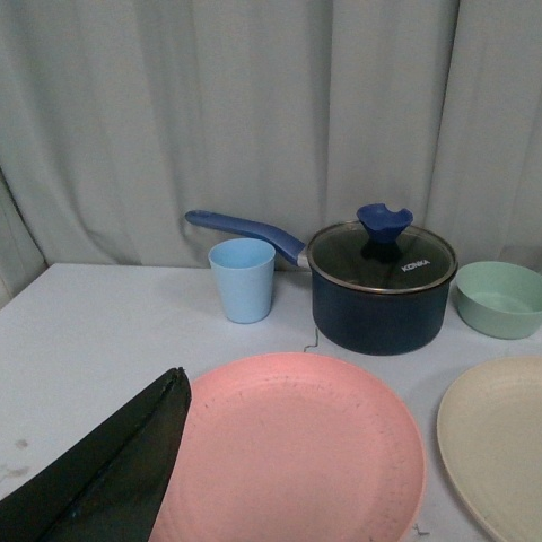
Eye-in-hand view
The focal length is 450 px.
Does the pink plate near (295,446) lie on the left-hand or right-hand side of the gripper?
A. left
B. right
A
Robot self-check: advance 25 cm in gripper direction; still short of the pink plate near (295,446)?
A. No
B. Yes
A
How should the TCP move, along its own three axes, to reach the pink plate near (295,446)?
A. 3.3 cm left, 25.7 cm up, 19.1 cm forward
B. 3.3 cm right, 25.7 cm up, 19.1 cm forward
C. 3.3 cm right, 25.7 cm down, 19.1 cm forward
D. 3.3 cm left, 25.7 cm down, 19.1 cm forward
D
